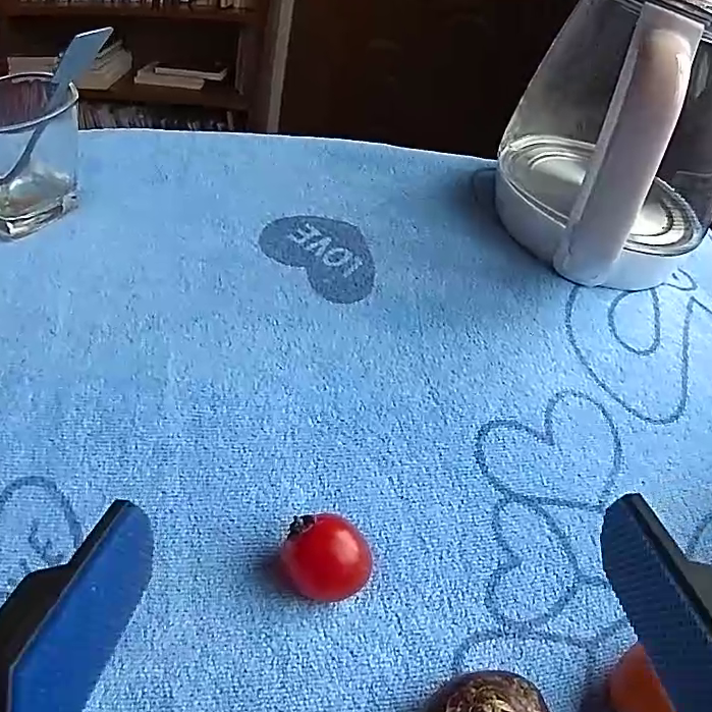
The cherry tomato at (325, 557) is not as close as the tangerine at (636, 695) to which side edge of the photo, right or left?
right
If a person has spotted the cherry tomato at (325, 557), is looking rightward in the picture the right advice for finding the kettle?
yes
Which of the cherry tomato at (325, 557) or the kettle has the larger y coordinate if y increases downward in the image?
the cherry tomato
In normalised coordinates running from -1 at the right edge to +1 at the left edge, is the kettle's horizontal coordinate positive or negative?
negative
